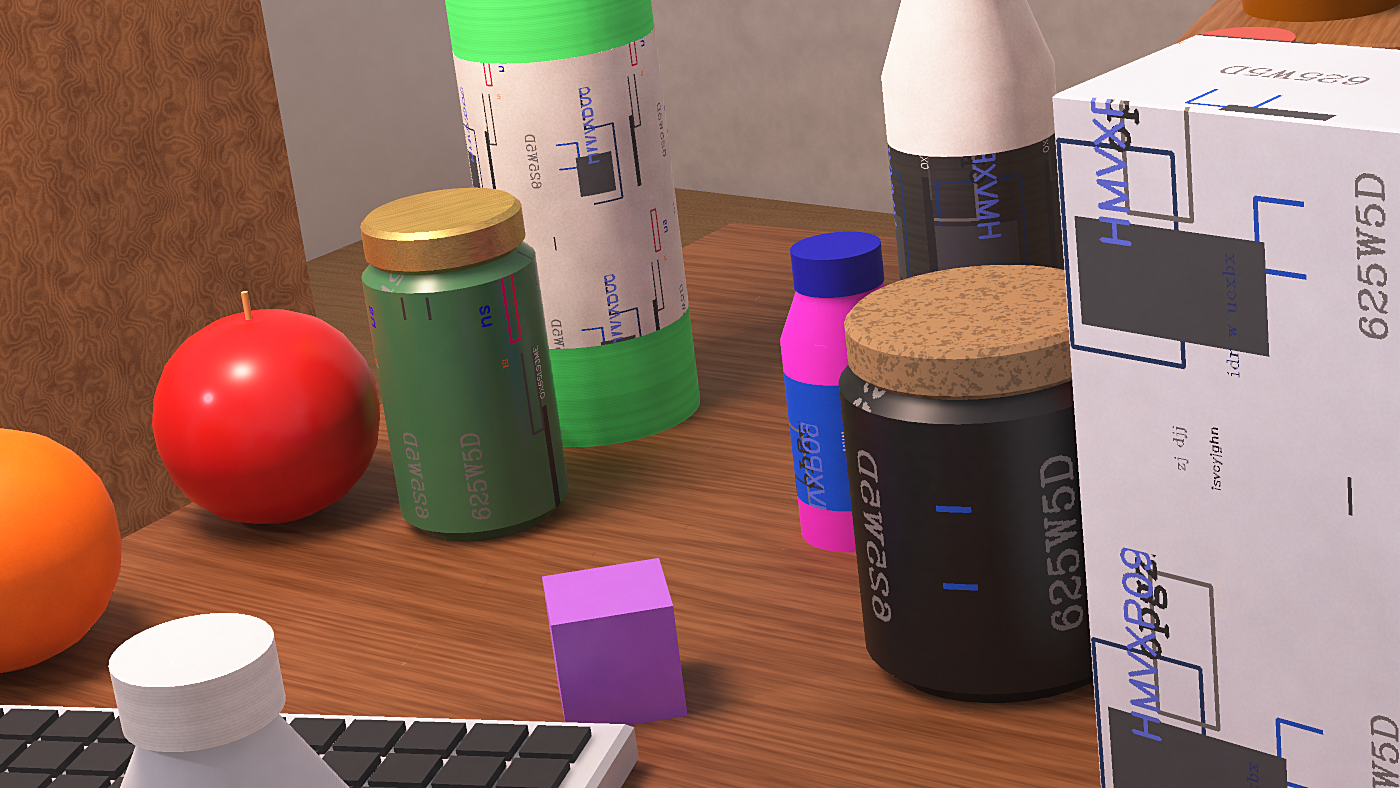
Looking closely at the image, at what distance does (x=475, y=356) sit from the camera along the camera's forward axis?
34.85 inches

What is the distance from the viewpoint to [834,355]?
0.84m

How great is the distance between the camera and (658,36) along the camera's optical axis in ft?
14.27

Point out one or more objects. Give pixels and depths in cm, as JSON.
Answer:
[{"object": "block", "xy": [615, 644], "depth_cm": 76.0}]

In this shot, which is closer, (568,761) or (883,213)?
(568,761)

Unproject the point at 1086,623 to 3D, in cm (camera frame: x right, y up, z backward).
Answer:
(11.1, -6.6, -74.6)

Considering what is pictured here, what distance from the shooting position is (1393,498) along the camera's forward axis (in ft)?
1.92

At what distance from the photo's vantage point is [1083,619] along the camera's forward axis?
74.5 centimetres

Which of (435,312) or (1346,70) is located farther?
(435,312)

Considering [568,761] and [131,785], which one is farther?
[568,761]

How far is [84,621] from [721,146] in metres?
3.54

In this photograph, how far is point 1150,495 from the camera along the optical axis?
636mm

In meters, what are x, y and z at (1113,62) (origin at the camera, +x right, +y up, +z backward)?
(0.603, 0.484, -3.787)

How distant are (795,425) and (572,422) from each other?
14.6 centimetres

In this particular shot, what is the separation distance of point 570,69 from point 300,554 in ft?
0.65

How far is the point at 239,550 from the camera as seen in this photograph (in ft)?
3.06

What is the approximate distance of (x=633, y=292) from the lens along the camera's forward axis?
0.97 metres

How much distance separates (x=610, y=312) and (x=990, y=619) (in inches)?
10.84
